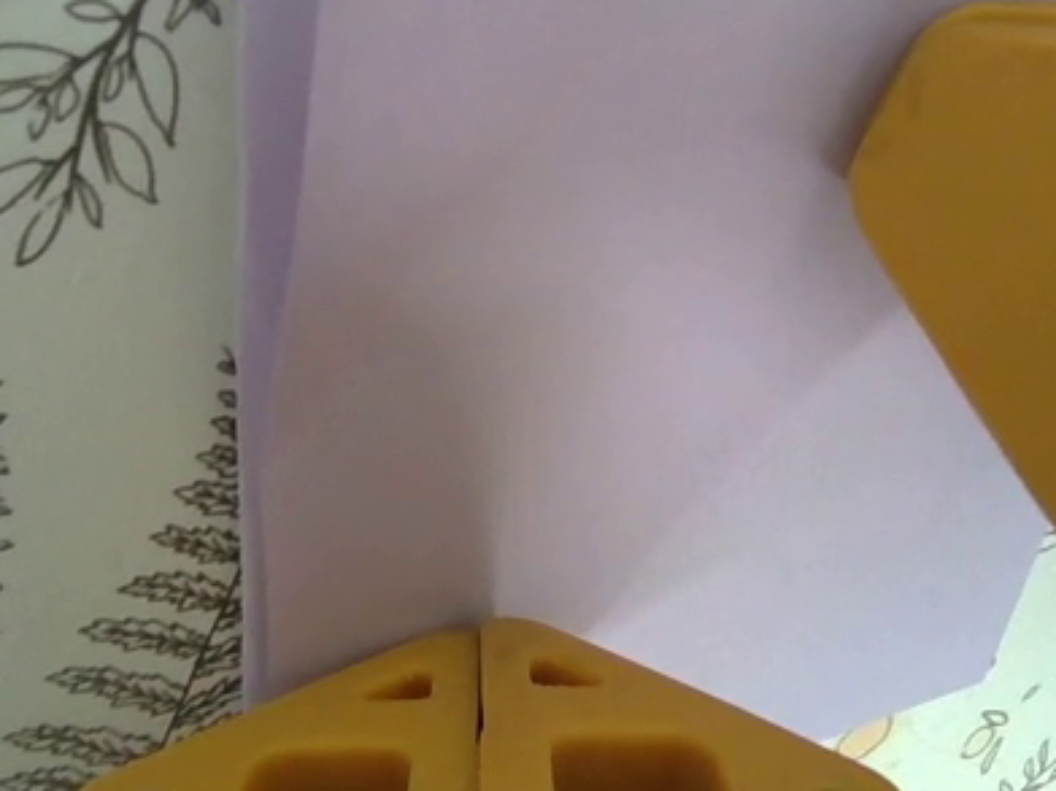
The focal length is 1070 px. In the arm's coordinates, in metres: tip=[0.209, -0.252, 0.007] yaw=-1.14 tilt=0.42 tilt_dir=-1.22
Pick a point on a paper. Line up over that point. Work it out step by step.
Paper: at (611, 390)
Where the gripper would land: (472, 667)
Error right in the image ≈ 0.012 m
Error up in the image ≈ 0.026 m
Image right, in the arm's axes = (cos(yaw), sin(yaw)) = (cos(-1.14), sin(-1.14)) = (0.418, -0.909)
Image up, in the arm's axes = (-sin(yaw), cos(yaw)) = (0.909, 0.418)
Move = error right × image right + error up × image up = 0.012 × (0.418, -0.909) + 0.026 × (0.909, 0.418) = (0.029, 0.000) m
Goal = tip + move = (0.209, -0.252) + (0.029, 0.000) = (0.238, -0.252) m
Distance to move = √(0.029² + 0.000²) = 0.029 m
Already lined up (within 0.02 m)? 0.029 ≥ 0.02, so no
